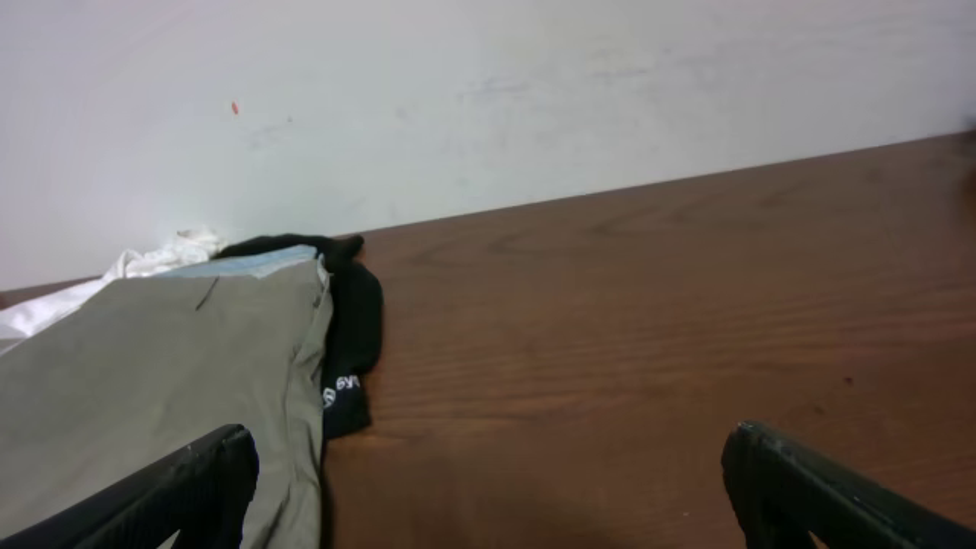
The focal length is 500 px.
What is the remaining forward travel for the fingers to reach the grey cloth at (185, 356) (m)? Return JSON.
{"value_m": 0.232}

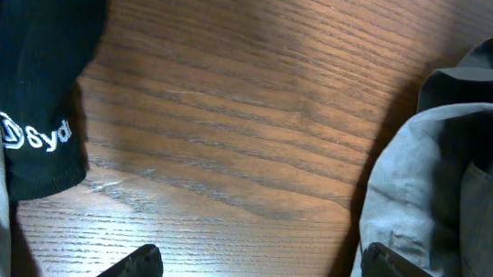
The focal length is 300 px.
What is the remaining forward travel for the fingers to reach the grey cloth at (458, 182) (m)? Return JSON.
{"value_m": 0.112}

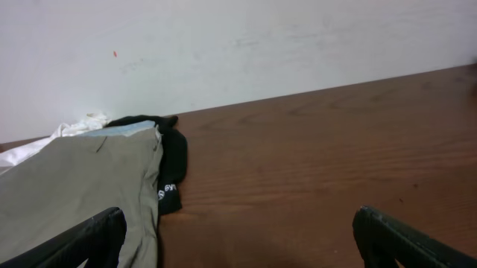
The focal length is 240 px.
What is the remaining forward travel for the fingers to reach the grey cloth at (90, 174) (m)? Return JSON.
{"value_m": 0.232}

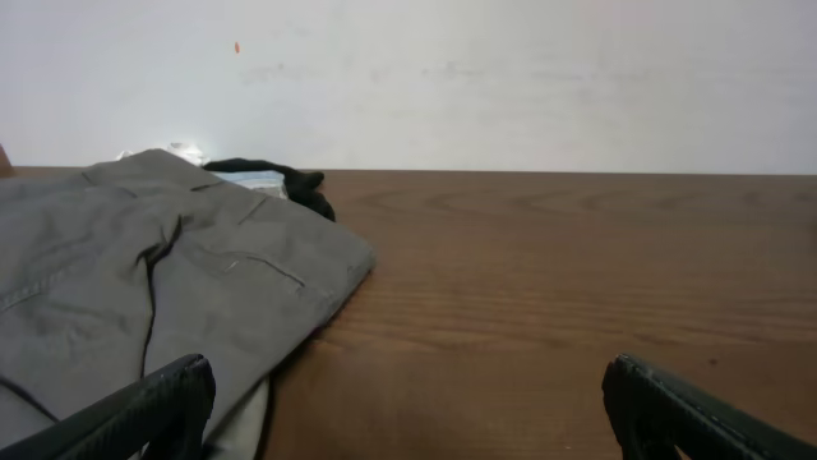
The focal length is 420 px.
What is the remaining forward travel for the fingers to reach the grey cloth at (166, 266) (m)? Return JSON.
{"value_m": 0.222}

